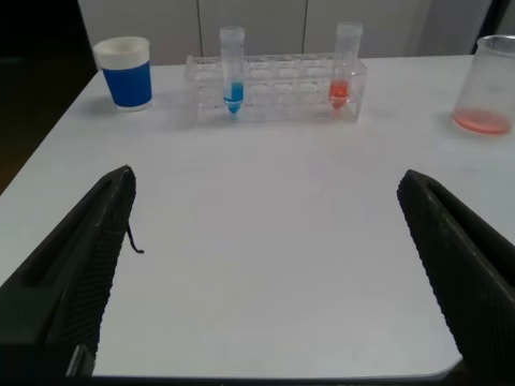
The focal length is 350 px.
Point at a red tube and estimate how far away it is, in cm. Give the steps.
Position in the image: (346, 70)
Opposite edges: (339, 108), (350, 23)
Apparent size = sqrt((350 - 339)**2 + (108 - 23)**2) = 86 px
True size ~ 10.6 cm
Distance = focal length * true size / apparent size = 350 * 10.6 / 86 = 43.1 cm
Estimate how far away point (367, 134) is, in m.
0.457
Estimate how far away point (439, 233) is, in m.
0.092
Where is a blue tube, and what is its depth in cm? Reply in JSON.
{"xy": [233, 75], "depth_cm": 45.8}
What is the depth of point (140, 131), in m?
0.481
